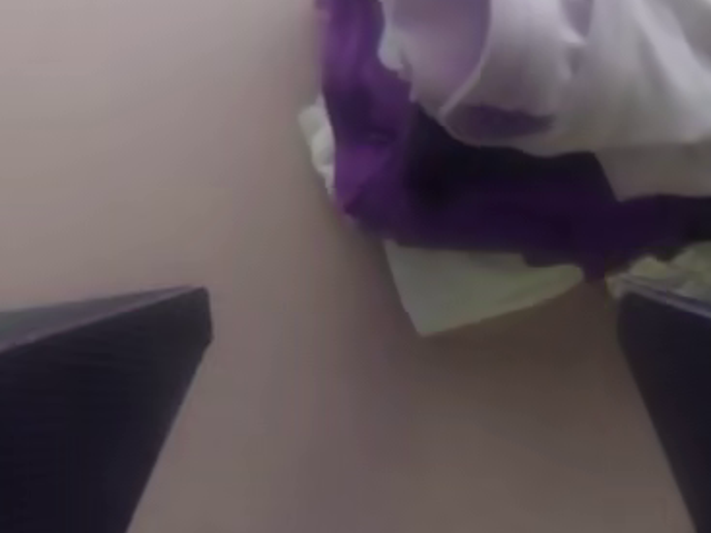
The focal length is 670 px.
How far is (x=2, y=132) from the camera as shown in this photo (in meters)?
0.39

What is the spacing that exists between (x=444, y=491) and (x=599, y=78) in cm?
26.4

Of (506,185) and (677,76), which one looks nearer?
(677,76)

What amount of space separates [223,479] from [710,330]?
0.34 meters

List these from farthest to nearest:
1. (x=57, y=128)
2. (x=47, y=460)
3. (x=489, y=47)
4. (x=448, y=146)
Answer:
(x=57, y=128) > (x=448, y=146) > (x=489, y=47) > (x=47, y=460)

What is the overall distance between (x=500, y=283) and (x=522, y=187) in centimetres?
10.3

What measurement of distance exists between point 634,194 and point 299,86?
0.22 metres

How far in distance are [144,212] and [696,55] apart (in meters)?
0.32

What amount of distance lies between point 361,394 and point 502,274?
0.359 ft

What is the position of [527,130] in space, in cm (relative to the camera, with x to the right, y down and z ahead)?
(6.4, -5.0, 23.8)

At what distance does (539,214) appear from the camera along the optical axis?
318 mm

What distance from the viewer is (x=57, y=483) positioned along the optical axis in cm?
7.0

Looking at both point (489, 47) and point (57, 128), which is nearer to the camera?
point (489, 47)

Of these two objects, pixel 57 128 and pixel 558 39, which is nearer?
pixel 558 39

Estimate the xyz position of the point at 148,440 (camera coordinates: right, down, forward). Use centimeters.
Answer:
(-3.0, 2.6, 9.2)

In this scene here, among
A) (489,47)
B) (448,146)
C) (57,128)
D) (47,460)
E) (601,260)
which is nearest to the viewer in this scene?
(47,460)

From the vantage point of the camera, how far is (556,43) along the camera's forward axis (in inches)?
8.62

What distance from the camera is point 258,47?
414 mm

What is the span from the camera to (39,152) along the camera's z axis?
0.39 meters

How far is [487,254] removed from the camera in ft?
1.26

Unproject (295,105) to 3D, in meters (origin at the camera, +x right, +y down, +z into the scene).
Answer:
(-0.039, -0.100, 0.411)

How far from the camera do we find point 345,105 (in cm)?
32.2

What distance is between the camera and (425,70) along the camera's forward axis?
0.810 feet
